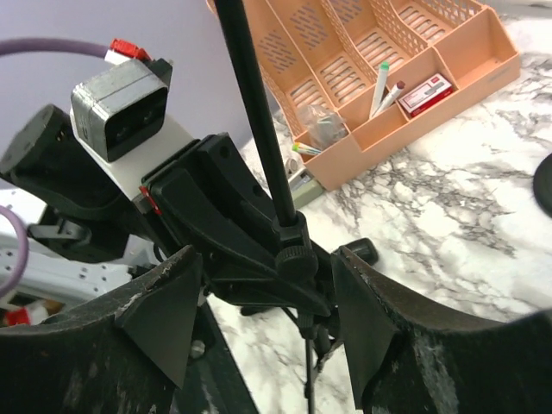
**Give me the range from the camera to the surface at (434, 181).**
48.2 cm

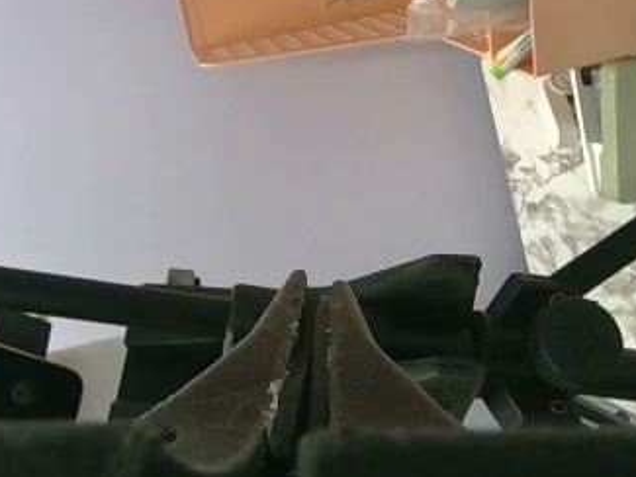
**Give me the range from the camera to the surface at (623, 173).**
52.5 cm

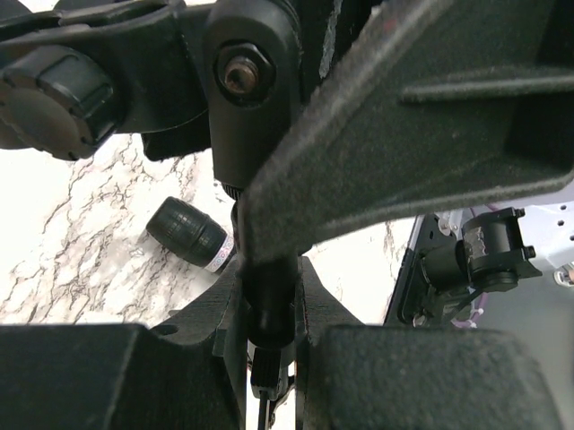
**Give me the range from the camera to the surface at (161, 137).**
9.1 cm

